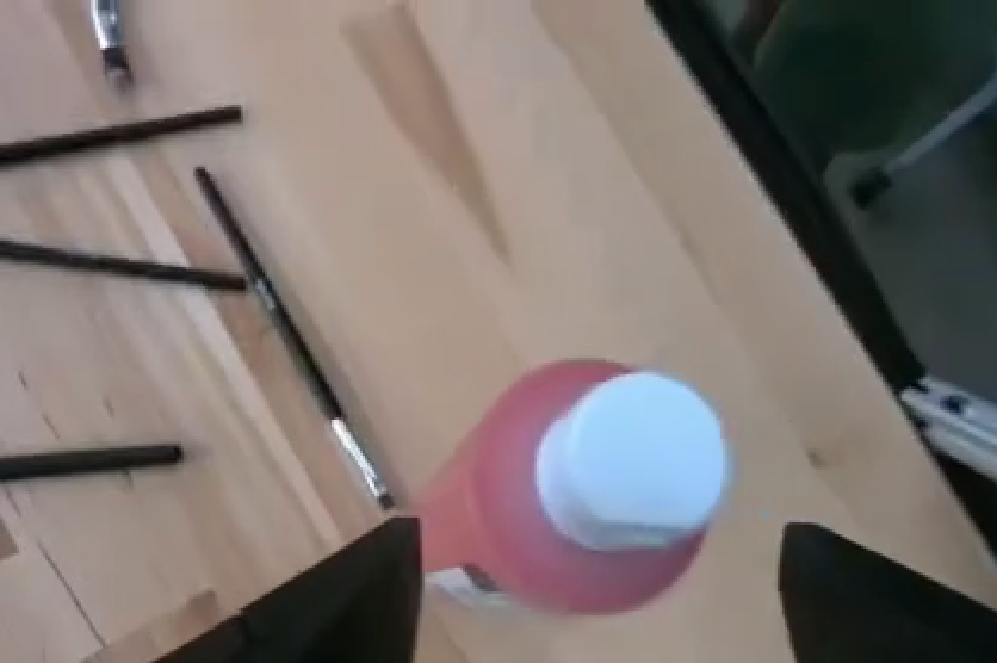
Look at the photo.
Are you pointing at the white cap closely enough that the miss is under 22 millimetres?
yes
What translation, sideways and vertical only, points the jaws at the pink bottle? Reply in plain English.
Move 5 millimetres to the left and 2 millimetres up to align with the pink bottle.
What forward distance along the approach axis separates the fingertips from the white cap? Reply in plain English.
That'd be 16 millimetres.
